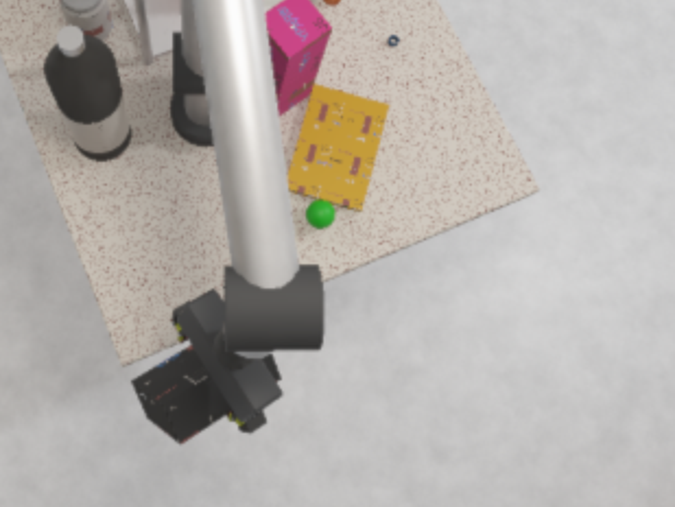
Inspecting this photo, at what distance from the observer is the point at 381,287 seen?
2.018 m

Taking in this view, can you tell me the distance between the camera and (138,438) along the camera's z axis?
1.850m

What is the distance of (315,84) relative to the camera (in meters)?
1.217

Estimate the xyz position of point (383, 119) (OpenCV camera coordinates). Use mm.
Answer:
(66, -200, 1222)

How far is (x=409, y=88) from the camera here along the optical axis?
1.255 meters

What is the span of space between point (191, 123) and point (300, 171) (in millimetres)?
174

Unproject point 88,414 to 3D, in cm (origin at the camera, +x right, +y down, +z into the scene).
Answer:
(-57.6, 37.5, 184.0)

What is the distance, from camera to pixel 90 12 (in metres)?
1.097

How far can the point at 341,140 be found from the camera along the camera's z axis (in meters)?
1.205

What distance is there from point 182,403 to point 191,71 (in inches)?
15.86

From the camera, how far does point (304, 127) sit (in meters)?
1.200

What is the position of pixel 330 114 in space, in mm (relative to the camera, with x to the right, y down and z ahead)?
(-10, -206, 1211)

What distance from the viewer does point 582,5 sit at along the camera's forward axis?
2.266 meters

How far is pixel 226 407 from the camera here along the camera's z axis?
3.197ft
